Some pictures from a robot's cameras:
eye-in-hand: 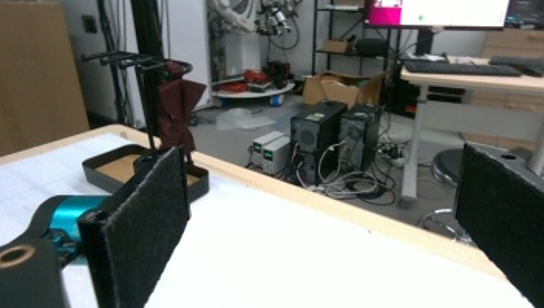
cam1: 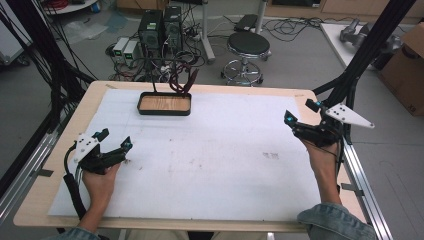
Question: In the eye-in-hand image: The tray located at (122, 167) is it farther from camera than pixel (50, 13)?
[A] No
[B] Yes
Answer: [A] No

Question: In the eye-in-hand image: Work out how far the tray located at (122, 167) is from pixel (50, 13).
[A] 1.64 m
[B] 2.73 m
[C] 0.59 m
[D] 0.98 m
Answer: [A] 1.64 m

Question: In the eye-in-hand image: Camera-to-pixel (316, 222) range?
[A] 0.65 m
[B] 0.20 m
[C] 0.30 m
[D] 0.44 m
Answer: [D] 0.44 m

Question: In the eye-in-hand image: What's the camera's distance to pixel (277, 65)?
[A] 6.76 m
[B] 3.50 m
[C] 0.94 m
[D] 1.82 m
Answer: [B] 3.50 m

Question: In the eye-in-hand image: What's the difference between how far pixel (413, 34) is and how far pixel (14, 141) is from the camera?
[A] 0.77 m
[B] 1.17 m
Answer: [B] 1.17 m

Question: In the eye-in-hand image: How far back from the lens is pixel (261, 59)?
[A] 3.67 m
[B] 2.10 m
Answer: [A] 3.67 m

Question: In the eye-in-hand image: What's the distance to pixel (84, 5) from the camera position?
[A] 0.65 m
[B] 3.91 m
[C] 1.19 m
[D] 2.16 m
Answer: [D] 2.16 m

